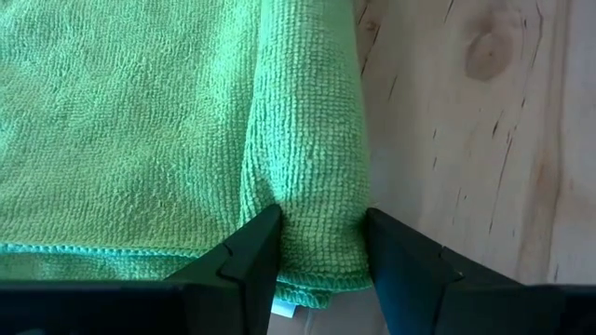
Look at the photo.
Query: What is the two-direction offset between the gripper axis and the green towel near (182, 117)?
Result: Left: 65 millimeters, up: 30 millimeters.
Query: After going 67 millimeters forward, am I still short of the green towel near (182, 117)?
Result: No.
